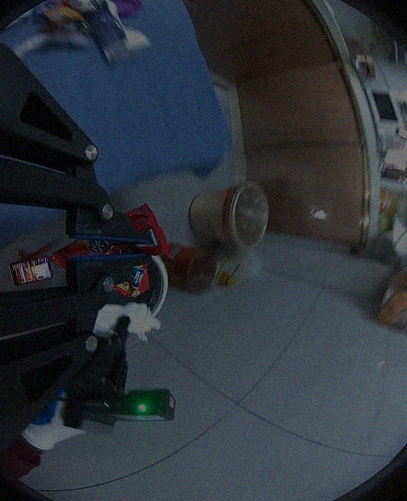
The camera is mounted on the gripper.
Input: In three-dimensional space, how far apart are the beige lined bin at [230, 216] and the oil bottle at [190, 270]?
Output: 238 millimeters
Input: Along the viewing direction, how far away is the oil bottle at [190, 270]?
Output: 657 millimeters
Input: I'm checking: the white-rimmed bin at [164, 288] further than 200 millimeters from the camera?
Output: yes
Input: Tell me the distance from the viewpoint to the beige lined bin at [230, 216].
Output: 676 millimeters
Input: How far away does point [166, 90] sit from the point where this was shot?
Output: 217 millimeters
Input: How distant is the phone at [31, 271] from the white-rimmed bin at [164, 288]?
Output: 460 millimeters
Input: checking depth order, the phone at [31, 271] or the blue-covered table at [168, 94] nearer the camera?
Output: the blue-covered table
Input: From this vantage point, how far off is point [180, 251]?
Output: 724 millimeters
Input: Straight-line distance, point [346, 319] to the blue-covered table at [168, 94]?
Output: 723 millimeters
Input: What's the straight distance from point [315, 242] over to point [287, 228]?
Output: 192 millimeters
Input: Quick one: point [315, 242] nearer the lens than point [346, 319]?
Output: no
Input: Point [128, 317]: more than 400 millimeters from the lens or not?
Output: no
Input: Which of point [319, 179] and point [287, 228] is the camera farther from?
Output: point [287, 228]
